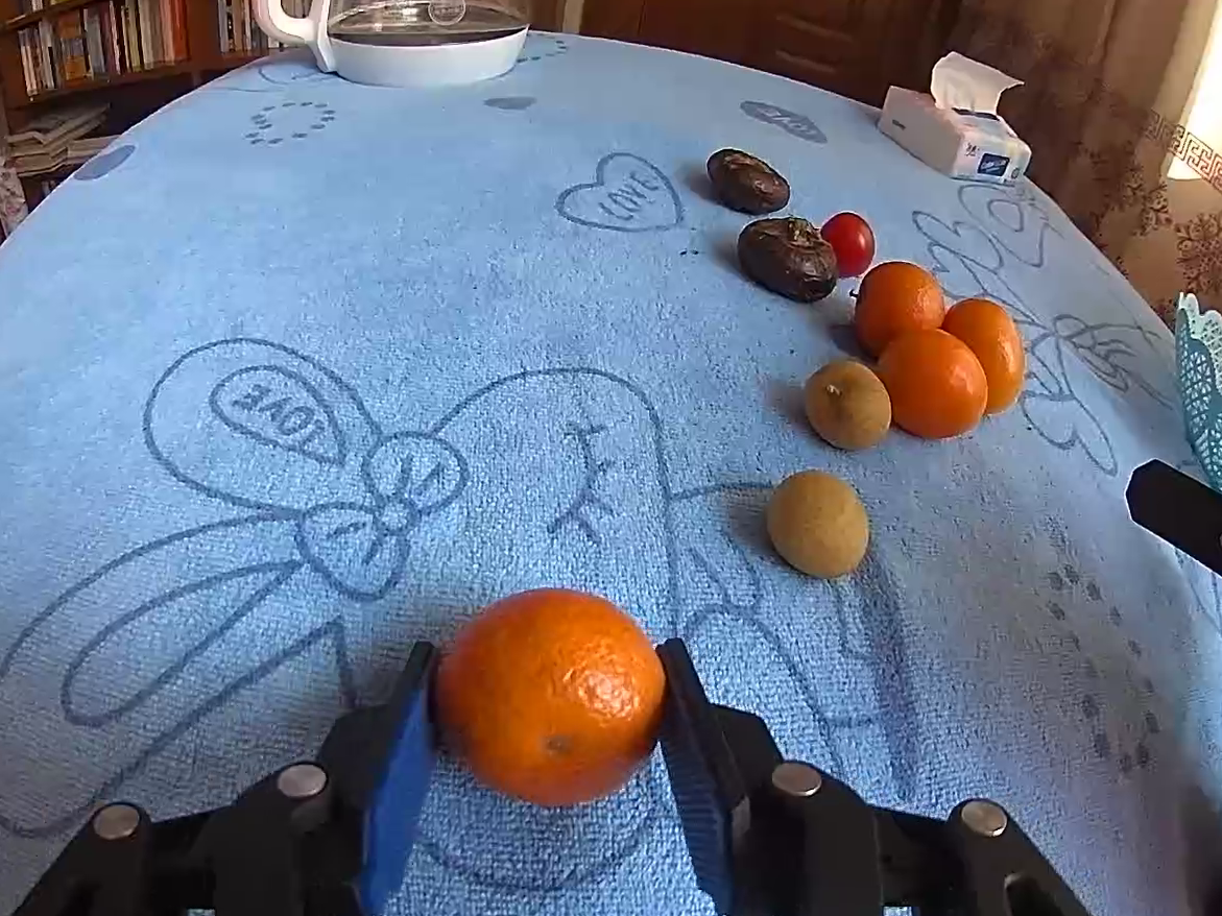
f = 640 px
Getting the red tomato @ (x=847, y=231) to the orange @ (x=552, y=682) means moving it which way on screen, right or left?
left
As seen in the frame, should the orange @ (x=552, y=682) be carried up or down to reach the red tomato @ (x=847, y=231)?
up
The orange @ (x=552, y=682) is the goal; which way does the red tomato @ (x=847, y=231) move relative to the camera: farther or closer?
closer
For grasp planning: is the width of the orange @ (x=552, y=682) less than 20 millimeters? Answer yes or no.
no
